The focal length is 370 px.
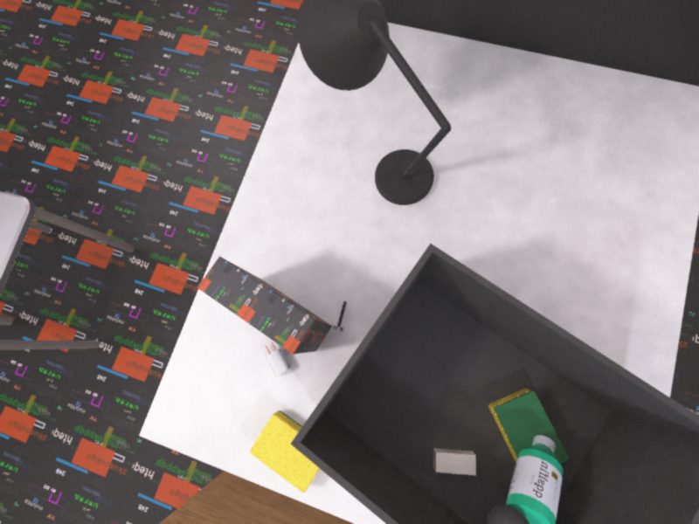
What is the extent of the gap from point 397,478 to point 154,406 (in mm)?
449

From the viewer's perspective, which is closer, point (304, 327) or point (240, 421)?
point (304, 327)

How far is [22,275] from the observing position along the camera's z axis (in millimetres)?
1482

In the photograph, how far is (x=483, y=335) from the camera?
2.161 feet

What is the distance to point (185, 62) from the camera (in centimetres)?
164.1

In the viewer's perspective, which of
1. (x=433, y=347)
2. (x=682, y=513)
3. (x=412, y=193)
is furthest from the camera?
(x=412, y=193)

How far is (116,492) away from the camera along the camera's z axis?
127.8 cm

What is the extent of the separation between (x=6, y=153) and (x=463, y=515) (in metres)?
2.142

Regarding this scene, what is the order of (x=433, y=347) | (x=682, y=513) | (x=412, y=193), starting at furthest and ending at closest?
1. (x=412, y=193)
2. (x=433, y=347)
3. (x=682, y=513)

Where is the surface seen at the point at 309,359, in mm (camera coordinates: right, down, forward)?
(-72, 177, 677)

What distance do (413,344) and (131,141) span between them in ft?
5.011

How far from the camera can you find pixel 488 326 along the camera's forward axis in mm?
641

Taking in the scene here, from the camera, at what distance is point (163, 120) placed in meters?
1.585

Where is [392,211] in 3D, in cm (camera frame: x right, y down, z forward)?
(8.4, -9.8, 72.5)

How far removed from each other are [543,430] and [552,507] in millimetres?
126

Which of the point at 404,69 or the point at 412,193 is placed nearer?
the point at 404,69

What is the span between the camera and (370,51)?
0.484 meters

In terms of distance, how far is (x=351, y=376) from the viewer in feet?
2.170

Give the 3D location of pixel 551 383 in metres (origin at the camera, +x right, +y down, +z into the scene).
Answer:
(0.344, 0.207, 0.633)

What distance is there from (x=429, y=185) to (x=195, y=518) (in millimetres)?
999

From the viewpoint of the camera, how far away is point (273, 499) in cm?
117.6

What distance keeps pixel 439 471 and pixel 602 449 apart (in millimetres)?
255

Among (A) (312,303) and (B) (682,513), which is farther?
(A) (312,303)
